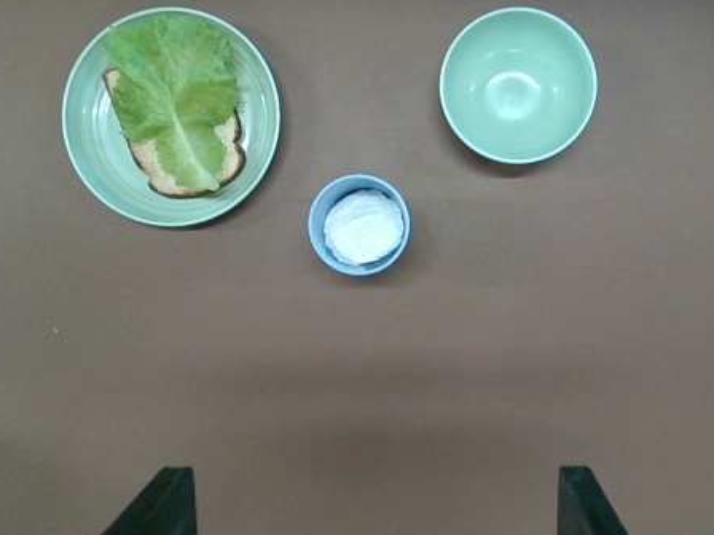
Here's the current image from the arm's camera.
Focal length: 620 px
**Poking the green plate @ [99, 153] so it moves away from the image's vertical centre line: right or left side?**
Right.

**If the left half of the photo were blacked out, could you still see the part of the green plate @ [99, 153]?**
No.

